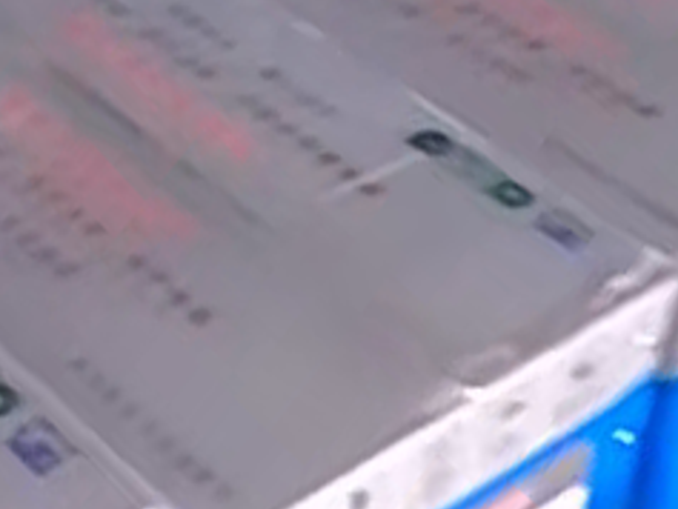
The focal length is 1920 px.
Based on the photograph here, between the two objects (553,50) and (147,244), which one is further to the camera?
(553,50)

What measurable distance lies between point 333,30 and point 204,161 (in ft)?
0.38

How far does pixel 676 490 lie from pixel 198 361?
0.791 ft

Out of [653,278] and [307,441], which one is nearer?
[307,441]

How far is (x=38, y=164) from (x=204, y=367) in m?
0.14

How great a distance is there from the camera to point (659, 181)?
0.77m

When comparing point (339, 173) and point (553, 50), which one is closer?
point (339, 173)

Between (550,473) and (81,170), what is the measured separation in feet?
0.71

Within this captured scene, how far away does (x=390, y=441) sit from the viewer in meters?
0.65

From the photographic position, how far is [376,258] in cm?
71.6

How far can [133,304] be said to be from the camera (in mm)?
698

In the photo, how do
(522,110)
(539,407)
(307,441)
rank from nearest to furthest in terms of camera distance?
(307,441), (539,407), (522,110)

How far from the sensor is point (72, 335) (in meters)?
0.68

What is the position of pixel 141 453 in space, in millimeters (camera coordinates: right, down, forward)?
(-66, 66, 637)

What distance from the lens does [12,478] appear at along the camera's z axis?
24.39 inches

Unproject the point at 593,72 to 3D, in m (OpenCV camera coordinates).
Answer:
(0.109, -0.078, 0.828)

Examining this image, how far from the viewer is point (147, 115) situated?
0.79 m

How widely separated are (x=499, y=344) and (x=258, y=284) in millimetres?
90

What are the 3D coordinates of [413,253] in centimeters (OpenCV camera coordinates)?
(2.8, -0.1, 71.9)

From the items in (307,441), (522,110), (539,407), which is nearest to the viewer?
(307,441)

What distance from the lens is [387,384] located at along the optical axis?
2.179 feet

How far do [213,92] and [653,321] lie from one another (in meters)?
0.21

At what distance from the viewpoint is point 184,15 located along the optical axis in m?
0.85
